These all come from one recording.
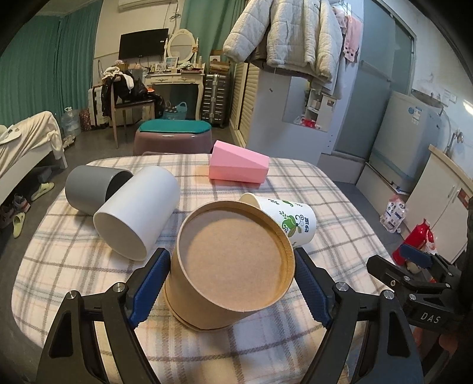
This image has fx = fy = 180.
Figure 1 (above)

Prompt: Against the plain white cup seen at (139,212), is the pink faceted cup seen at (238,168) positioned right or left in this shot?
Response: right

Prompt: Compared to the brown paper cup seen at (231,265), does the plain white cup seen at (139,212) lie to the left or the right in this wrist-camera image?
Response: left

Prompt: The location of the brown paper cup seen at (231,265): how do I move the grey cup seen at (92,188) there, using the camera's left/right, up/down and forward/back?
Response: right 16.9 centimeters; down 5.4 centimeters; back 7.2 centimeters

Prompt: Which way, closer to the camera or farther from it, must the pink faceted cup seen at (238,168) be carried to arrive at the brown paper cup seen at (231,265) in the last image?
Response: closer

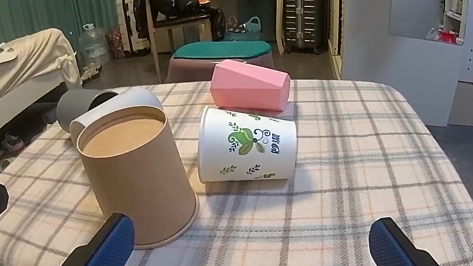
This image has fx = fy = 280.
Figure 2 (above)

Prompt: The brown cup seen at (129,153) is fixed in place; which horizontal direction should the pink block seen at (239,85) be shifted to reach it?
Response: left

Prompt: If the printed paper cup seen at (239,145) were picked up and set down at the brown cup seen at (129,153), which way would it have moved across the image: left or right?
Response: left

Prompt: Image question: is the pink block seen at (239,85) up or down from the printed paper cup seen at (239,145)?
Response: up

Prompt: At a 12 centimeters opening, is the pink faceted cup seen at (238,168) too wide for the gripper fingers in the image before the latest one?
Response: no

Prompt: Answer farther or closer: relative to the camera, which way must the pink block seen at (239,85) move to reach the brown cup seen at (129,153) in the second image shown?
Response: closer

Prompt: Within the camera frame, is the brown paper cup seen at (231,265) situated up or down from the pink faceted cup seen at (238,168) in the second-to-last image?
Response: down

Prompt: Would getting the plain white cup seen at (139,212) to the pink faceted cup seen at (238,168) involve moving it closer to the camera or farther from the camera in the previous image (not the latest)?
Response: farther

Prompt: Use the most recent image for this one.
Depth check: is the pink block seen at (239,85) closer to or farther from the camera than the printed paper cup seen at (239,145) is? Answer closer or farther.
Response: farther

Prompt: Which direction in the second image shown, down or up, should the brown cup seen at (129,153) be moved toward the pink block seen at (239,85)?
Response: up

